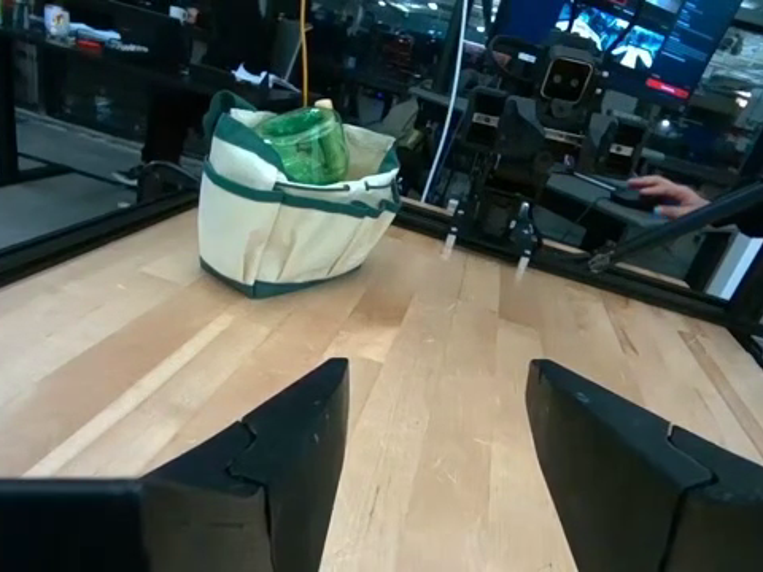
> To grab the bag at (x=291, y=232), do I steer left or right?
left
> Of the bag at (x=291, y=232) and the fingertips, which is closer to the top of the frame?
the bag at (x=291, y=232)
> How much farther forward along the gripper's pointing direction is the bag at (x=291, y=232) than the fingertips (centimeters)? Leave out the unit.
34
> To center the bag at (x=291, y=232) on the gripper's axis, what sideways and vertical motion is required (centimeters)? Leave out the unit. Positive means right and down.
[-10, 5]
